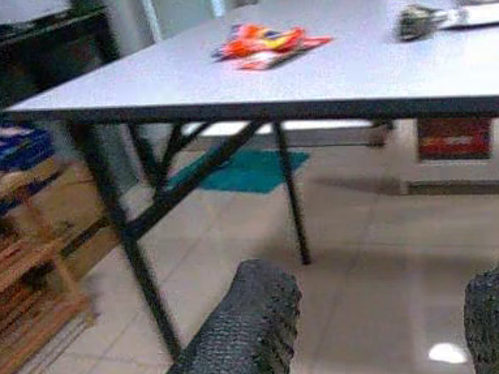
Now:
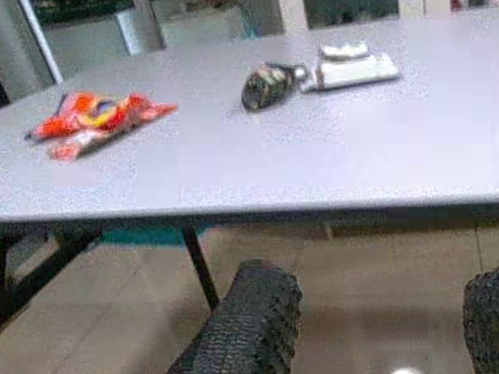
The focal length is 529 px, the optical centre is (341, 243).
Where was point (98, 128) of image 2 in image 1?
[273, 50]
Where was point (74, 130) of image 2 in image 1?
[254, 51]
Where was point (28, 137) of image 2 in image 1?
[215, 54]
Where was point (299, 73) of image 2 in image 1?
[439, 15]
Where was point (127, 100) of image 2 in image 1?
[292, 31]
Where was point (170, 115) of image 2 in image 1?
[330, 43]
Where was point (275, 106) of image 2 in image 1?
[421, 38]
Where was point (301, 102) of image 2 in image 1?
[443, 36]
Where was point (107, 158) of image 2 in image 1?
[285, 71]
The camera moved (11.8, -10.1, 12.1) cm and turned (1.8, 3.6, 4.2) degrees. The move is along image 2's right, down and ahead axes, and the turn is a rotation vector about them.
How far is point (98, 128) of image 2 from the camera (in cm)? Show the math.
In image 1: (273, 50)
Lens distortion: small
Without the rotation = (273, 50) rotated by (-1.8, -3.6, -4.2) degrees = (226, 73)
Disparity in x = 226 - 98 = 128 px
Pixels from centre = 226 - 341 = -115 px
Depth = (focal length × move right - pixels from centre × move ahead) / disparity = (529 × 11.8 - (-115) × 12.1) / 128 = (6242.2 - (-1391.5)) / 128 = 7633.7 / 128 = 59.6 cm
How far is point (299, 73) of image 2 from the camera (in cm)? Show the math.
In image 1: (439, 15)
Lens distortion: small
Without the rotation = (439, 15) rotated by (-1.8, -3.6, -4.2) degrees = (388, 31)
Disparity in x = 388 - 299 = 89 px
Pixels from centre = 388 - 341 = 47 px
Depth = (focal length × move right - pixels from centre × move ahead) / disparity = (529 × 11.8 - 47 × 12.1) / 89 = (6242.2 - 568.7) / 89 = 5673.5 / 89 = 63.7 cm
